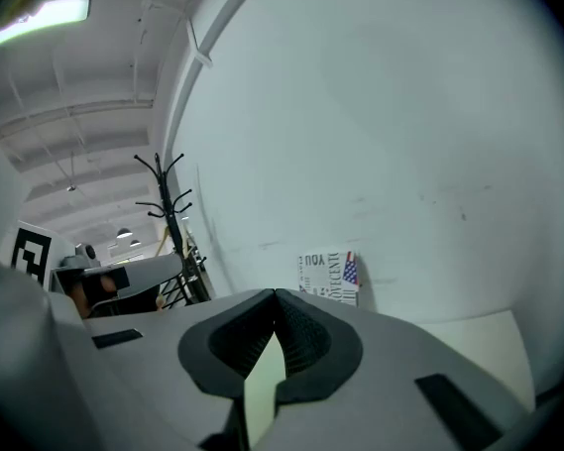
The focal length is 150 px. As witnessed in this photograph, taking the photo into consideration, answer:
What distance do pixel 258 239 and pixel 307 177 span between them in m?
0.32

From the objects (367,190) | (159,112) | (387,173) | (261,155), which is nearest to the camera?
(387,173)

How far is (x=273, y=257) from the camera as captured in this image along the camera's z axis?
560 mm

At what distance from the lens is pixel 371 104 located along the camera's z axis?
230 millimetres

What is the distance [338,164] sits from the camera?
1.047 feet

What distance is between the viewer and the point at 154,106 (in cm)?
146.5

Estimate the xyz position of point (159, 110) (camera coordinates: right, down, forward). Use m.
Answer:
(-1.562, -1.466, 1.256)

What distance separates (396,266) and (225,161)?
2.319ft

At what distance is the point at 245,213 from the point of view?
600 mm

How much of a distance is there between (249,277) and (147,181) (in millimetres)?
4928

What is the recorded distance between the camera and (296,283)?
0.51m

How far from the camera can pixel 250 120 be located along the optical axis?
0.45m

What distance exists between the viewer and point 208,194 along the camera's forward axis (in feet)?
2.62

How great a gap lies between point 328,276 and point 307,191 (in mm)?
223

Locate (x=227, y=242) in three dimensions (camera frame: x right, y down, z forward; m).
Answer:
(-0.294, 0.093, 0.780)

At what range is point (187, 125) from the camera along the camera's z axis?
0.81 meters

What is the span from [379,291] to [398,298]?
0.05 metres

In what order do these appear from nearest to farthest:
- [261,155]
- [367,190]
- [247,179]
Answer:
[367,190], [261,155], [247,179]

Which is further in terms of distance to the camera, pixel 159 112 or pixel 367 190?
pixel 159 112

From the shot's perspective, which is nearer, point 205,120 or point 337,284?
point 337,284

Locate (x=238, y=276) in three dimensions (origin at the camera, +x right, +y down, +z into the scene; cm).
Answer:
(-24.3, 28.8, 80.7)

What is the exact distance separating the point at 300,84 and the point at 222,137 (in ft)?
1.37
